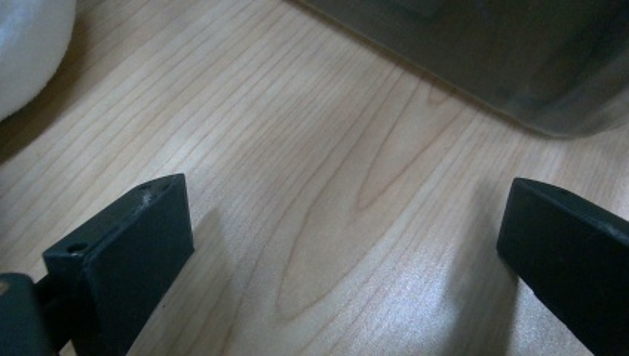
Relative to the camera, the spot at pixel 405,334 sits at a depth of 0.09 metres.
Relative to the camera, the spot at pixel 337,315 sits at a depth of 0.09 metres.
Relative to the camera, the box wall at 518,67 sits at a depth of 0.10 metres.
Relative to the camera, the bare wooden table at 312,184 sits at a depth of 0.10 metres.
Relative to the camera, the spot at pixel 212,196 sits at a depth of 0.10 metres.
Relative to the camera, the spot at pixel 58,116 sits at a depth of 0.12 metres.
